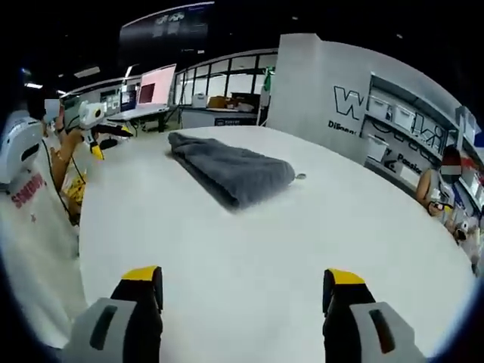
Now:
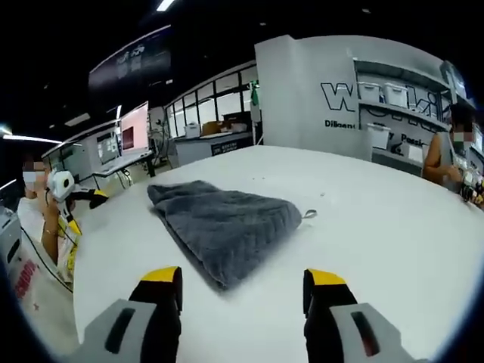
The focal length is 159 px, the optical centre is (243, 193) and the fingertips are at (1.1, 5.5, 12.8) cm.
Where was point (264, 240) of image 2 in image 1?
[269, 179]
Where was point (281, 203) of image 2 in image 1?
[281, 161]
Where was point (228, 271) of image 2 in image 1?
[241, 192]
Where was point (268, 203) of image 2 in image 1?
[271, 159]
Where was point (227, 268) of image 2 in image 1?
[241, 189]
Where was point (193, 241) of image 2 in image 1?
[212, 172]
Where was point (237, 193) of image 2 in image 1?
[247, 150]
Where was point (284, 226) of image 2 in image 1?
[283, 177]
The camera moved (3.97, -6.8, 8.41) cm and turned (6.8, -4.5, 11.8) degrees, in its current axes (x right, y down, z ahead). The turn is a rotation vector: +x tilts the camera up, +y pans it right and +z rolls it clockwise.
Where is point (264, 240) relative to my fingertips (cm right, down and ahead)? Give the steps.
Match in image 1: (269, 179)
Lens distortion: small
Corrected for the turn = (269, 179) rotated by (-6.8, 4.5, -11.8) degrees = (280, 191)
Disparity in y = 191 − 240 = -49 px
Pixels from centre = 191 − 193 = -2 px
Depth = (focal length × move down − pixels from centre × move ahead) ÷ disparity = (159 × (-6.8) − (-2) × 8.41) ÷ (-49) = (-1081.2 − (-16.82)) ÷ (-49) = -1064.38 ÷ (-49) = 21.7 cm
Right of the camera ≈ 3.0 cm
Down from the camera ≈ 6.6 cm
From the fingertips = (right, down, depth) − fingertips = (3.0, 6.6, 21.7) − (1.1, 5.5, 12.8) = (1.9, 1.1, 8.9) cm
If I closed now, would that point be between the fingertips? no
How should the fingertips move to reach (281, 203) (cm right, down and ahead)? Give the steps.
Match in image 1: (281, 161)
Lens distortion: small
Corrected for the turn = (281, 161) rotated by (-6.8, 4.5, -11.8) degrees = (288, 171)
Disparity in y = 171 − 203 = -32 px
Pixels from centre = 171 − 193 = -22 px
Depth = (focal length × move down − pixels from centre × move ahead) ÷ disparity = (159 × (-6.8) − (-22) × 8.41) ÷ (-32) = (-1081.2 − (-185.02)) ÷ (-32) = -896.18 ÷ (-32) = 28.0 cm
Right of the camera ≈ 6.9 cm
Down from the camera ≈ 1.9 cm
From the fingertips = (right, down, depth) − fingertips = (6.9, 1.9, 28.0) − (1.1, 5.5, 12.8) = (5.8, -3.6, 15.2) cm
If I closed now, would that point be between the fingertips? no
